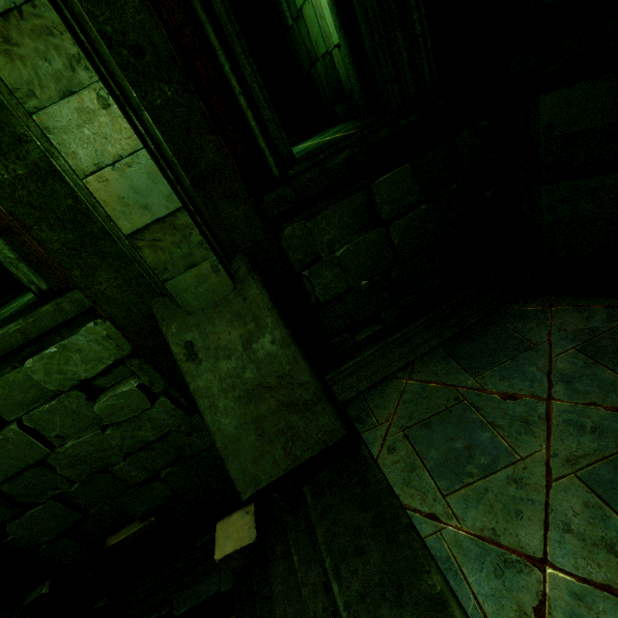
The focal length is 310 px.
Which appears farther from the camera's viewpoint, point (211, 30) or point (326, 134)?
point (326, 134)

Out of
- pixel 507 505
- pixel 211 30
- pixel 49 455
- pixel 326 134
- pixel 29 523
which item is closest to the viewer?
pixel 507 505

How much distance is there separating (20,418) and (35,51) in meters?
2.91

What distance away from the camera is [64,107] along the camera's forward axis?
189cm

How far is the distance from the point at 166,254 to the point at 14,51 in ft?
4.38

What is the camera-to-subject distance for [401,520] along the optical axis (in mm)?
2289

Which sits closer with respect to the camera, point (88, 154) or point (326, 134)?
point (88, 154)

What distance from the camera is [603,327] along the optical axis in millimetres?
2834

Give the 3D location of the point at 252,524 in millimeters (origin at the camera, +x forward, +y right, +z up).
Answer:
(3127, -572, -2184)

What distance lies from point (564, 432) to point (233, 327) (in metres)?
2.67

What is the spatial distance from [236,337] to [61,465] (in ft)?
7.59

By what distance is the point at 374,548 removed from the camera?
2223 mm

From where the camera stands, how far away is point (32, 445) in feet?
9.39

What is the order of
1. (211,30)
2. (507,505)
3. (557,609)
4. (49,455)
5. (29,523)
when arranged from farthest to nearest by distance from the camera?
1. (29,523)
2. (49,455)
3. (211,30)
4. (507,505)
5. (557,609)

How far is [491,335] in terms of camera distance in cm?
330

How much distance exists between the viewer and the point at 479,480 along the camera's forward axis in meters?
2.30

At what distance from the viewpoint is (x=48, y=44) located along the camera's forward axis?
1766 millimetres

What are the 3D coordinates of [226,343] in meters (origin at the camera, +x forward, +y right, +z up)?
(2.55, -0.68, -0.28)

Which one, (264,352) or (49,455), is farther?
(49,455)

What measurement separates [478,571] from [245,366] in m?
2.03

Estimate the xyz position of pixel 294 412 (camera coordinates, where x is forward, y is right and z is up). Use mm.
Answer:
(2400, -109, -806)

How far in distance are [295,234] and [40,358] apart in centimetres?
247

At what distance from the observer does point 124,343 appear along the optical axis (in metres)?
2.81
